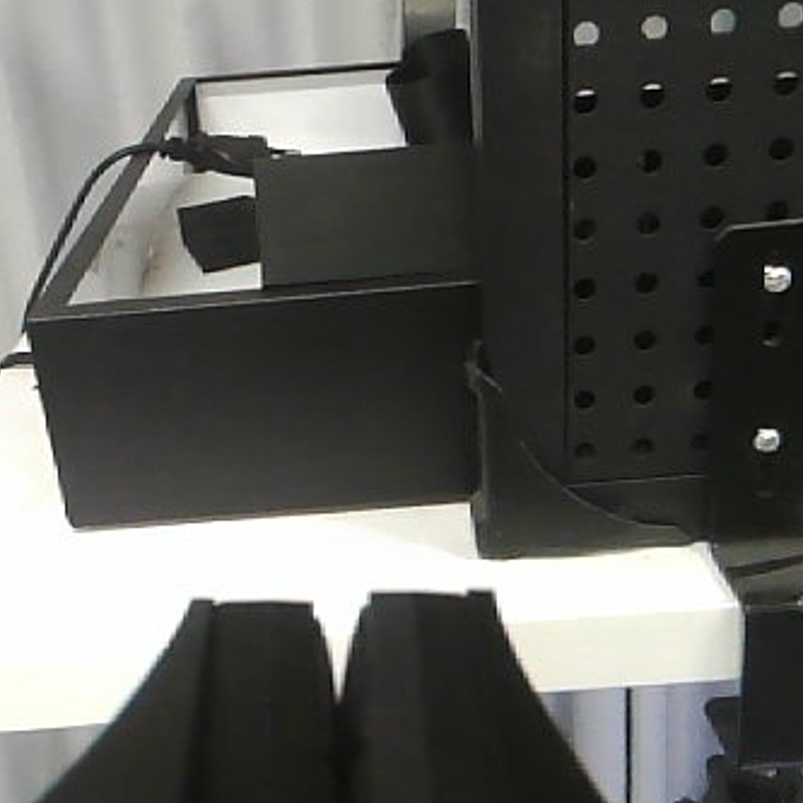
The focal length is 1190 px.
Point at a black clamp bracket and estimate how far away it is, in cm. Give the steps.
Position in the image: (770, 300)
Edge pixels: (764, 224), (796, 766)
Size in pixels = √((796 − 764)² + (766 − 224)²) = 543 px
Real size ≈ 14.9 cm
Distance = focal length × real size / size in pixels = 1190 × 14.9 / 543 = 32.7 cm
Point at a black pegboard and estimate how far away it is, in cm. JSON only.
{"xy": [796, 39], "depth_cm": 28.5}
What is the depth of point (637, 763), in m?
1.236
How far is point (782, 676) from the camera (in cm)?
31.8
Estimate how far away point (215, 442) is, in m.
0.366
